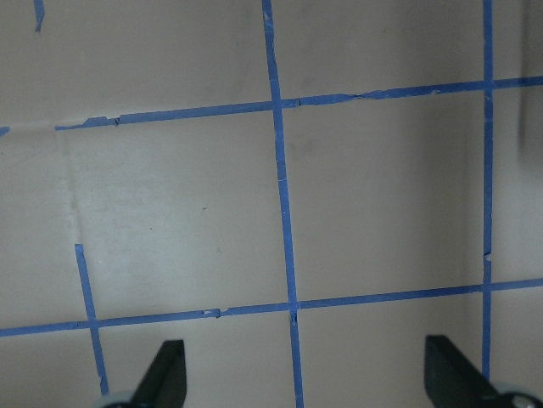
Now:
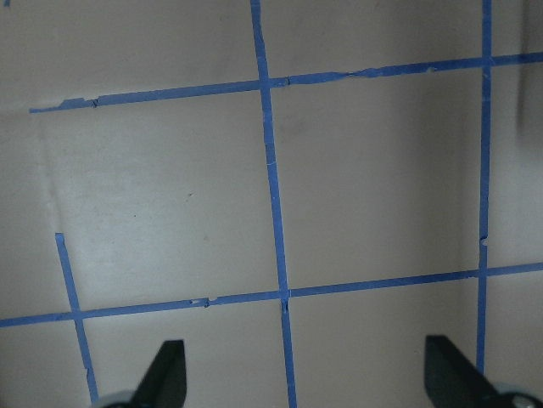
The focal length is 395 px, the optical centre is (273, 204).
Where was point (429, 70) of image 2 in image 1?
[434, 92]
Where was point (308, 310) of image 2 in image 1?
[316, 322]
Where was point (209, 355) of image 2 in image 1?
[220, 365]
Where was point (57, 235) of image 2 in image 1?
[76, 246]
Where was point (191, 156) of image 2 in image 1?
[206, 172]
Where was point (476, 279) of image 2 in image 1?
[480, 293]
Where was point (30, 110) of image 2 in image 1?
[55, 128]
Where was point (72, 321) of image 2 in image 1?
[88, 330]
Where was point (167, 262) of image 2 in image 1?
[181, 273]
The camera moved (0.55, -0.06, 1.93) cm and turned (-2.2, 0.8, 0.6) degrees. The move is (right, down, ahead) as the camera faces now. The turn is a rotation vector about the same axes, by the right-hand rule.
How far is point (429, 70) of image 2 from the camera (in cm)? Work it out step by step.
Match in image 1: (434, 92)
Lens distortion: small
With the camera's turn undone = (434, 92) rotated by (2.2, -0.8, -0.6) degrees = (428, 74)
Disparity in y = 74 - 70 = 4 px, too small to triangulate
Depth ~ 42.2 cm
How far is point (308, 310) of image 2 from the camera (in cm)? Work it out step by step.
Match in image 1: (316, 322)
Lens distortion: small
With the camera's turn undone = (316, 322) rotated by (2.2, -0.8, -0.6) degrees = (311, 305)
Disparity in y = 305 - 310 = -5 px, too small to triangulate
Depth ~ 47.7 cm
